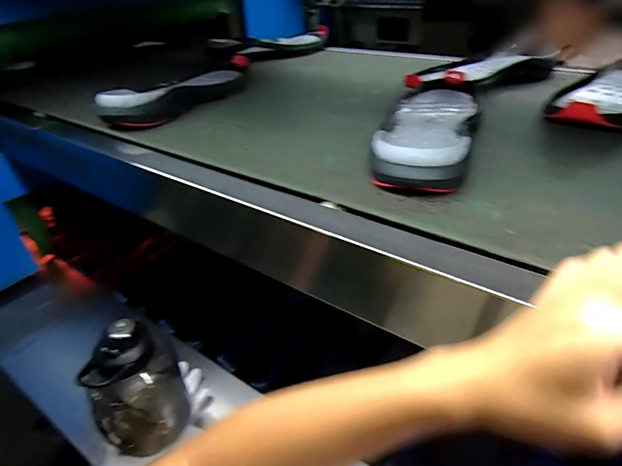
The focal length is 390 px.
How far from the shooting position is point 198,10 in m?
1.066

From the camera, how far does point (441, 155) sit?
0.391m

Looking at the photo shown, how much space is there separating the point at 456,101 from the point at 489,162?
0.549ft

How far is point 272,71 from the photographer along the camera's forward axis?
78.2cm

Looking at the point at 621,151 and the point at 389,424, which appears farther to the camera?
the point at 621,151

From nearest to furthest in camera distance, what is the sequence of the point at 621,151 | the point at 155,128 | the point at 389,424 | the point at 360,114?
the point at 389,424 < the point at 621,151 < the point at 155,128 < the point at 360,114

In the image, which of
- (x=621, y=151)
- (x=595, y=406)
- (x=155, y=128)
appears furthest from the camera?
(x=155, y=128)

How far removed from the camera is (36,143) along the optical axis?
0.650 m

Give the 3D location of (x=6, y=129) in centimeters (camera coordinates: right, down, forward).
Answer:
(-48.2, -16.4, 61.6)

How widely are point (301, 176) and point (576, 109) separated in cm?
37.4

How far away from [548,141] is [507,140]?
0.193 ft

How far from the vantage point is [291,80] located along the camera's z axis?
764 mm

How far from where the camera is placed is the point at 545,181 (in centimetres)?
45.1

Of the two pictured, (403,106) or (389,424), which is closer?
(389,424)

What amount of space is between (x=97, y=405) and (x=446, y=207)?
52.8 cm

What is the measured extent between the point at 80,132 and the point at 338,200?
468 mm

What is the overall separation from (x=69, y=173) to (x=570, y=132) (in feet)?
2.922

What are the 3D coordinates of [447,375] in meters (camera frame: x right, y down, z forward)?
(0.078, 0.081, 0.221)

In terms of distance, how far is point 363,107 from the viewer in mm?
734

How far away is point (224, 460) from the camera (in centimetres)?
24.4

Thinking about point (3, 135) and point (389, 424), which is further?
point (3, 135)

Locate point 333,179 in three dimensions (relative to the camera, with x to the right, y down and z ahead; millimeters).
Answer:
(27, -65, 468)

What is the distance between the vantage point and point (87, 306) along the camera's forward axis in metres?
0.894
